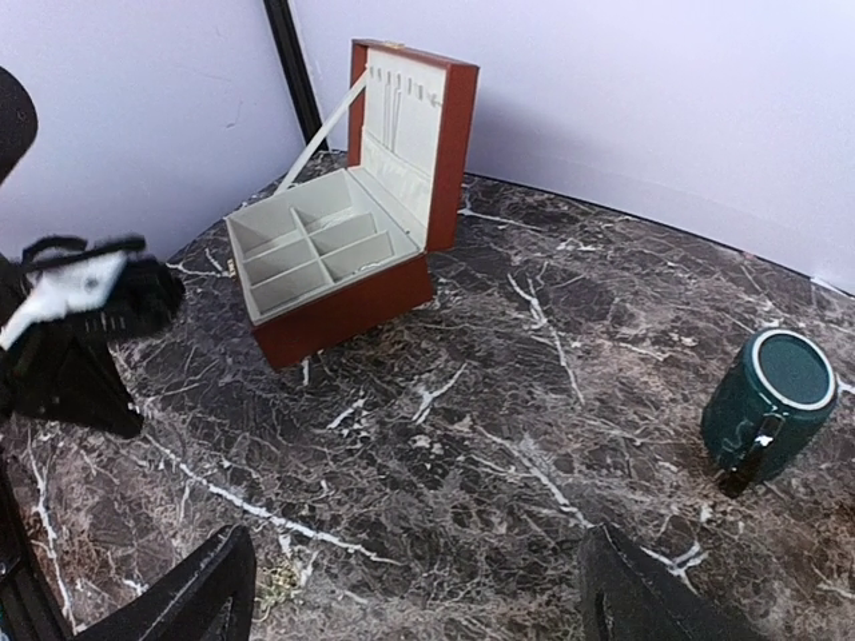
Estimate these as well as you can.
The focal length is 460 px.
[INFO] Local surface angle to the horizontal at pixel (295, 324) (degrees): 89
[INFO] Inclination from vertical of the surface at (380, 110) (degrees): 16
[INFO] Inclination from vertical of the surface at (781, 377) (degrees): 88
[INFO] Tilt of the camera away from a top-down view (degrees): 45
